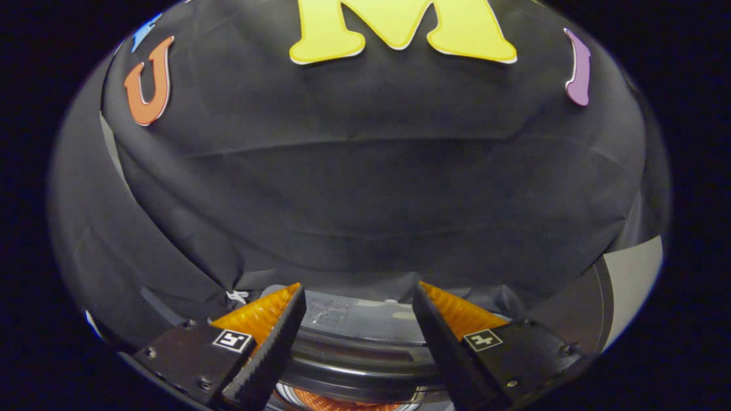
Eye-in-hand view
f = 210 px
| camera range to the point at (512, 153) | 0.279 m |
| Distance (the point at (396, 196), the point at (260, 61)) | 0.341 m |
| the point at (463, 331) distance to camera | 0.078 m |
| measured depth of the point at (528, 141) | 0.257 m |
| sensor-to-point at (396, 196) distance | 0.366 m |
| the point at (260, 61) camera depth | 0.199 m |
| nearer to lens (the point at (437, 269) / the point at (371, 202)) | The point at (371, 202) |
